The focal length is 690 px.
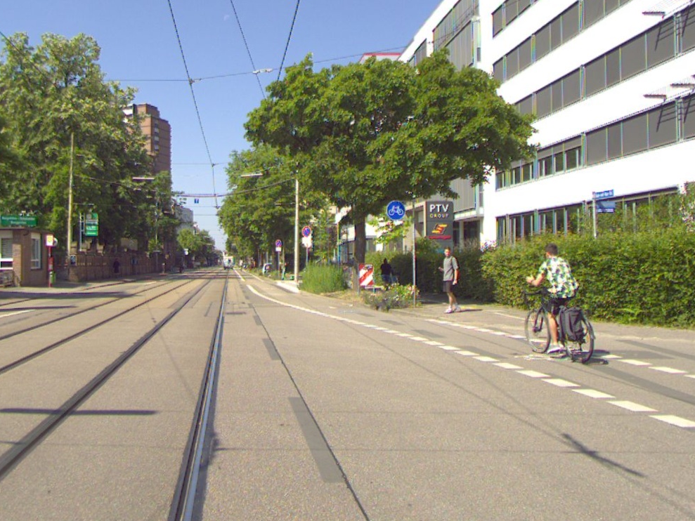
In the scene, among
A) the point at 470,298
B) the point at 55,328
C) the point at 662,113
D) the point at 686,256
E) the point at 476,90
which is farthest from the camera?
the point at 662,113

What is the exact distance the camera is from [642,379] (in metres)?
8.37

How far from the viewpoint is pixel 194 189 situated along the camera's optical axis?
5147cm

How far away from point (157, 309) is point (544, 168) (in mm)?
26487

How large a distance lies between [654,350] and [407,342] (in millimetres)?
3343

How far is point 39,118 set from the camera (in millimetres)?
56634

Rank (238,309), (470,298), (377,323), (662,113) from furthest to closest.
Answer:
(662,113), (470,298), (238,309), (377,323)

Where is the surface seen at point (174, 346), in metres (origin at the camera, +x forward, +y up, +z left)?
(10.49, -1.29, 2.68)

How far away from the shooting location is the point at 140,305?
1864 centimetres

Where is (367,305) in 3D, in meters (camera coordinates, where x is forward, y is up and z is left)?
(19.15, -1.15, -0.45)

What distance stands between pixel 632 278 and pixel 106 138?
5379 centimetres

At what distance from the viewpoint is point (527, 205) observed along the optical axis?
40.8 meters

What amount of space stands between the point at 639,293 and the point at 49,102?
5425 centimetres

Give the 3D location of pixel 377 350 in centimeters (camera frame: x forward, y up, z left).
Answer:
(1027, -124, -39)

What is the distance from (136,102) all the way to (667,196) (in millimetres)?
63786

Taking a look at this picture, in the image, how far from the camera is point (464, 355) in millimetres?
9936

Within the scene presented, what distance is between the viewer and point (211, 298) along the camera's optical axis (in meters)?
22.3

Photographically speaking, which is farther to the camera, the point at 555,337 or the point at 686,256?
the point at 686,256

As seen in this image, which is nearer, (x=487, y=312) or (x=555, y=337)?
(x=555, y=337)

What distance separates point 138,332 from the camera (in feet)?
40.5

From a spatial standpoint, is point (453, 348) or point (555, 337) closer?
point (453, 348)

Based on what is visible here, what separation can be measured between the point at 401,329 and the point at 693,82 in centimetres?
1912

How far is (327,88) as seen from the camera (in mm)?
24266
